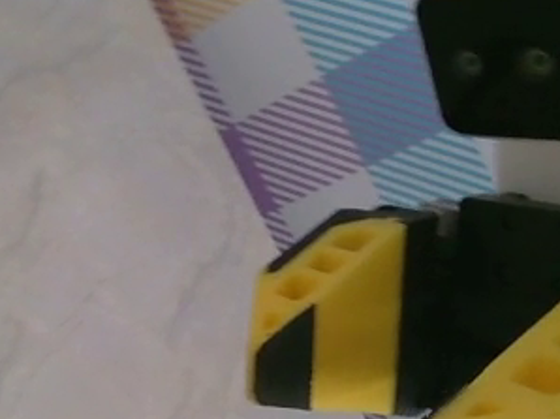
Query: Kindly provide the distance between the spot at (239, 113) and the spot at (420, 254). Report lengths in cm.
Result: About 49.2 centimetres apart.
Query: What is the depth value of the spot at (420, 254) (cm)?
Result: The spot at (420, 254) sits about 21.8 centimetres away.
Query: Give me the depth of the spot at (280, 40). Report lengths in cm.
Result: I'd say 66.7 centimetres.
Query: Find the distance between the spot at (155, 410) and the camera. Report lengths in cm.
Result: Its depth is about 39.9 centimetres.
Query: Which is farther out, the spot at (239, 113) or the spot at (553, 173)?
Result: It's the spot at (239, 113).
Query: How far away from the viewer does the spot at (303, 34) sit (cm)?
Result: 66.1 centimetres.
